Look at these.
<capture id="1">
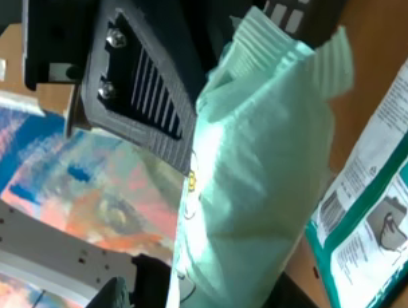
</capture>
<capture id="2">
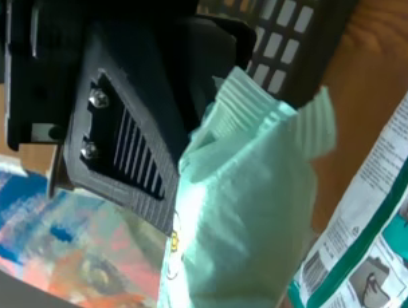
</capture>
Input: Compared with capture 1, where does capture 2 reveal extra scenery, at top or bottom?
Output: Top
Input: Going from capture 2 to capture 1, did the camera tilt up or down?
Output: Down
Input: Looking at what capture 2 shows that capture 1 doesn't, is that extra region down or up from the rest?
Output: Up
